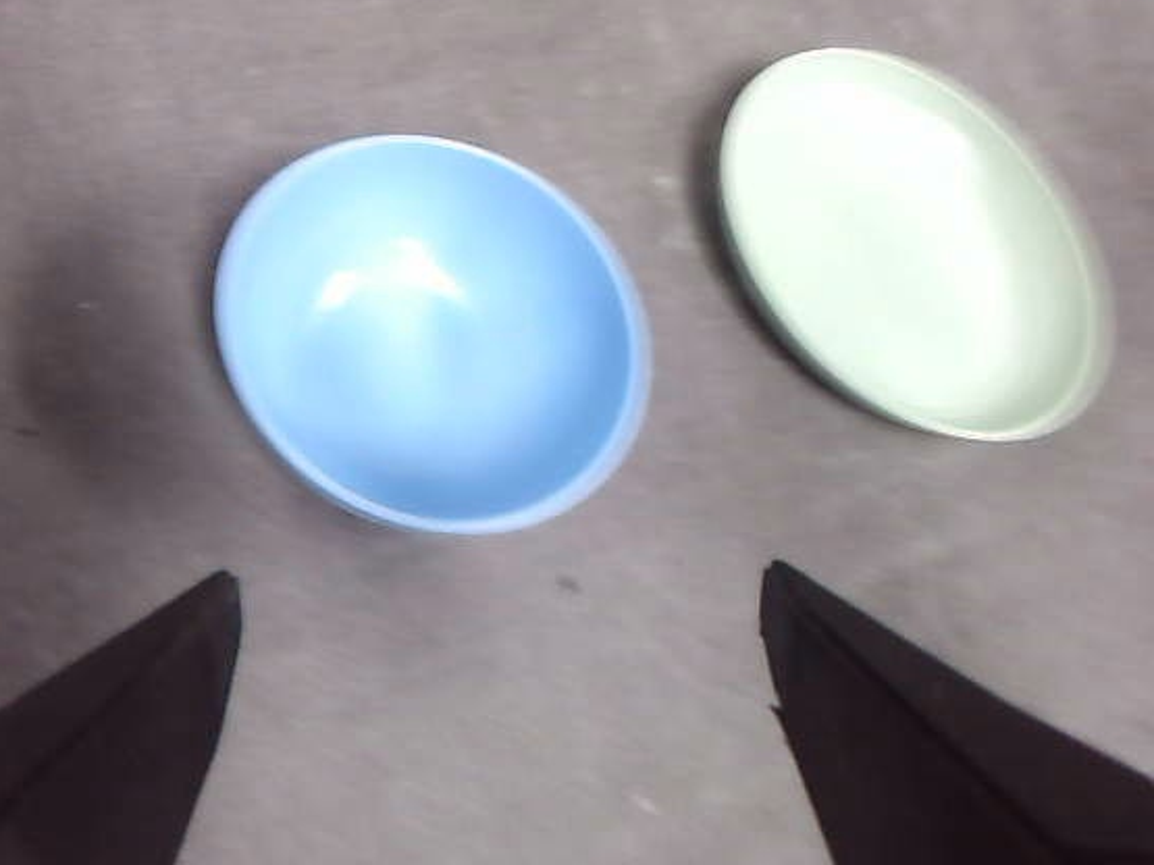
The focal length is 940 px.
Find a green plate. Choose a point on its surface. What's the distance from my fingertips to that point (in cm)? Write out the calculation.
Where the fingertips would meet: at (511, 593), depth ≈ 12.3 cm
Green plate: at (909, 242), depth ≈ 45.0 cm
Forward = object depth − fingertip depth = 45.0 − 12.3 = 32.7 cm
Right of the fingertips ≈ 19.1 cm
Down from the fingertips ≈ -8.9 cm
Total distance = √(forward² + right² + down²) = √(32.7² + 19.1² + (-8.9)²) = 38.9 cm
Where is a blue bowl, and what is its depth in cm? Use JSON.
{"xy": [429, 331], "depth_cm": 34.7}
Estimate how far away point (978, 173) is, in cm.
47.0
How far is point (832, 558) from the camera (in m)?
0.374
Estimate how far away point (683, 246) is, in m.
0.411
